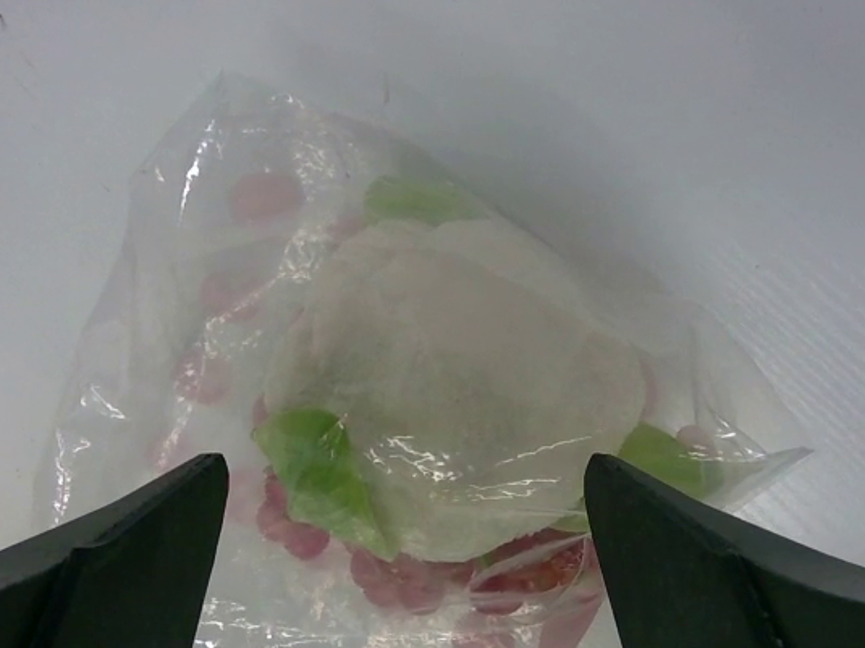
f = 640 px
side shift to align with the green leaf at pixel x=304, y=441 = Left by 26 mm.
the green leaf at pixel x=304, y=441 depth estimate = 168 mm.
